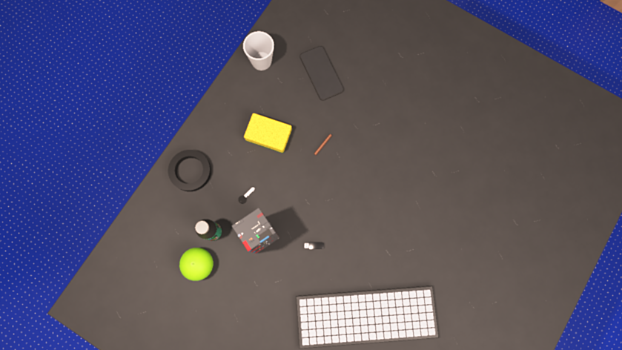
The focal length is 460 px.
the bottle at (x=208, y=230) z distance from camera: 1.1 m
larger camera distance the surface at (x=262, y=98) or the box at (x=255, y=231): the surface at (x=262, y=98)
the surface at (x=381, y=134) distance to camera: 1.3 m
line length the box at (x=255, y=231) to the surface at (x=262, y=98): 0.4 m
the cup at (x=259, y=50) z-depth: 1.3 m
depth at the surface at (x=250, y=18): 2.1 m
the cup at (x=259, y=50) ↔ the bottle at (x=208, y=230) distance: 0.5 m
